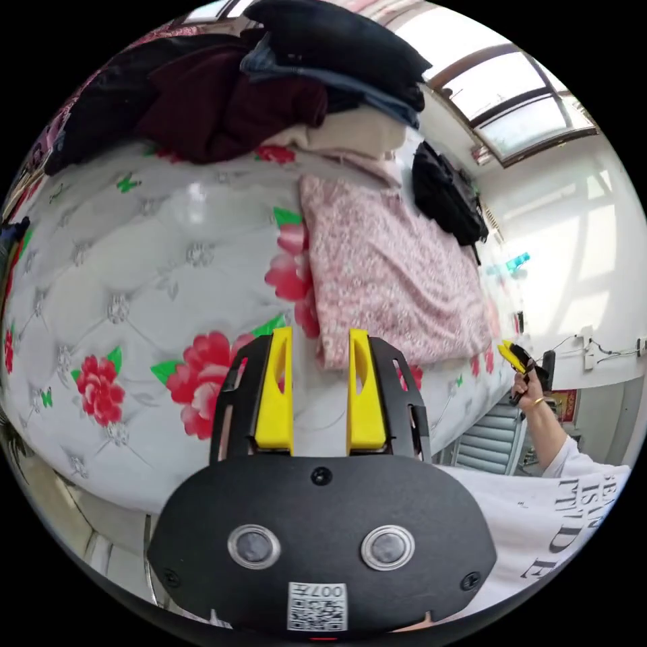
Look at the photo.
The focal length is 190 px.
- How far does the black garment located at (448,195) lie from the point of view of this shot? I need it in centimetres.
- 43.0cm
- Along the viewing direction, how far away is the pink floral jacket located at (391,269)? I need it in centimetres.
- 32.4cm
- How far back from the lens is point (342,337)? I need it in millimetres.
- 269mm
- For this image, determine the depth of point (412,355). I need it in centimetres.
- 31.2cm
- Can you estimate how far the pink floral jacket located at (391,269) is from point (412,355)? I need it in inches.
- 6.2in
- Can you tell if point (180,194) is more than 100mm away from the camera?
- Yes
